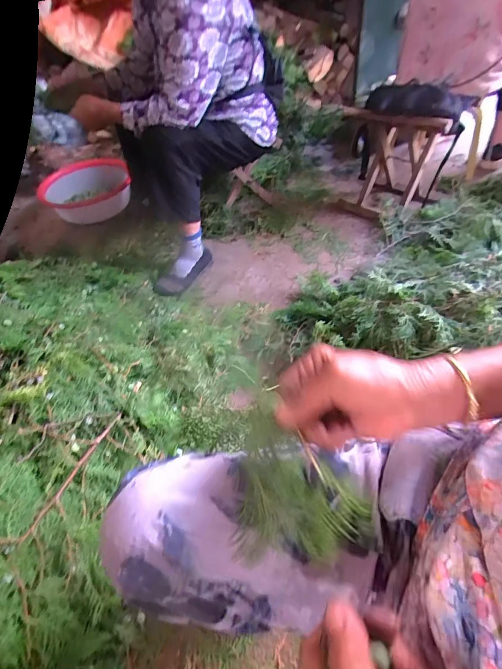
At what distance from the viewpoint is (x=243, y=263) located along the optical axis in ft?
3.785

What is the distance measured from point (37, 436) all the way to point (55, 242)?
3.028 ft

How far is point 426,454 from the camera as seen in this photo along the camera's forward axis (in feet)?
1.010

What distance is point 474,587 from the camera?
22.2 centimetres

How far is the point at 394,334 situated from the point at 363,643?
0.572m

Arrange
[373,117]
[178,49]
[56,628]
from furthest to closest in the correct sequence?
[373,117], [178,49], [56,628]

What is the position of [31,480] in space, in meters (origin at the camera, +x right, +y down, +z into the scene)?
(-0.353, 0.235, 0.563)

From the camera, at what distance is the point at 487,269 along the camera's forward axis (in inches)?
30.64

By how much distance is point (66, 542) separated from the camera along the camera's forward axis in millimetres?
546

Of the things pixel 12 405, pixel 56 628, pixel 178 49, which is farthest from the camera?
pixel 178 49

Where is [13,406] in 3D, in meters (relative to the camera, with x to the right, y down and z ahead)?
(-0.401, 0.121, 0.590)

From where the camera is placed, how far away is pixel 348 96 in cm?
177.0

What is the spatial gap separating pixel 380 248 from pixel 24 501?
3.488 ft

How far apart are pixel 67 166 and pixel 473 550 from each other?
63.77 inches

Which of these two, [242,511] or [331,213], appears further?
[331,213]

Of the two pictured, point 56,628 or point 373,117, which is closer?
point 56,628

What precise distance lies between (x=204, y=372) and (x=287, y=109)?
1189 millimetres

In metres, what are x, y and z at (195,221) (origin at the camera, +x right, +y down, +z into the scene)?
(-0.154, -0.312, 0.962)

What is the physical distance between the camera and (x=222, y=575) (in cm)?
27.7

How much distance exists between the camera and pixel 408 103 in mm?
892

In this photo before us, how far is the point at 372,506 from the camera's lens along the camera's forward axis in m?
0.294

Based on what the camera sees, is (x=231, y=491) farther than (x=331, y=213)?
No

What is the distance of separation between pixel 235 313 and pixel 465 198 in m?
0.842
